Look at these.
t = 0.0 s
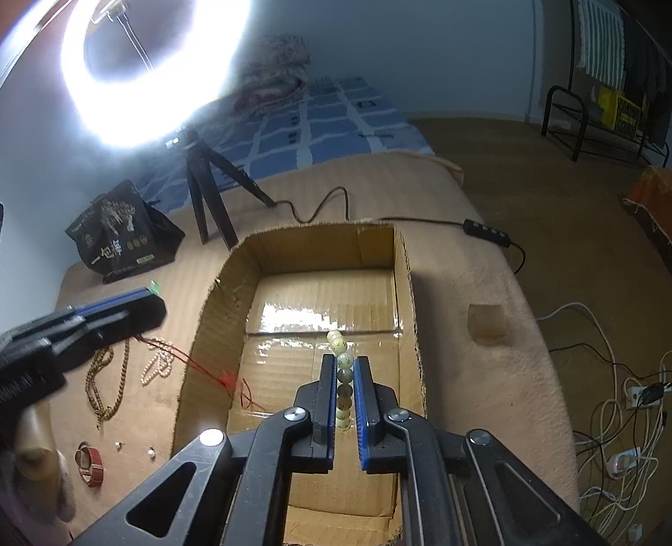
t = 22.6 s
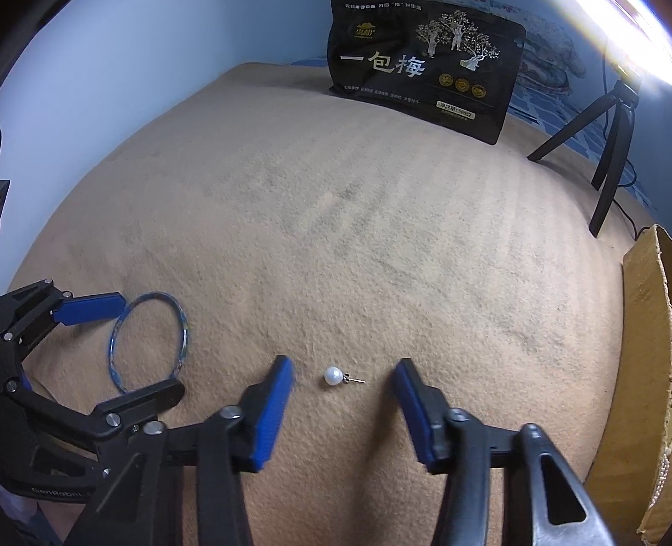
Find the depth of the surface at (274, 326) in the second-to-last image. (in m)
0.263 m.
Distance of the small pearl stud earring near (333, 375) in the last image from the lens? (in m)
0.114 m.
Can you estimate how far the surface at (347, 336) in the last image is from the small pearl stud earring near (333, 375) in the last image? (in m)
0.023 m.
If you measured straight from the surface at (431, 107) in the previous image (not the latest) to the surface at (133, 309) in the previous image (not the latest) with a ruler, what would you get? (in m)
1.738 m.
